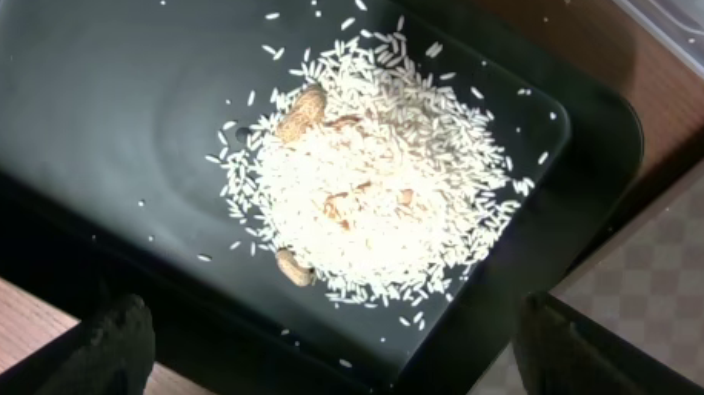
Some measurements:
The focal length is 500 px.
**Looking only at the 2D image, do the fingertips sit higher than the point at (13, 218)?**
No.

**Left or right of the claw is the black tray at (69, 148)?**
For the black tray at (69, 148), it's left.

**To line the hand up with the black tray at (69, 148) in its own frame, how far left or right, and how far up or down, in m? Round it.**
Move 0.12 m left and 0.03 m down.

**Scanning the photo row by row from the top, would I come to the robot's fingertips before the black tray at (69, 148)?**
No.

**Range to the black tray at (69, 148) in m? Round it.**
Depth: 0.23 m.

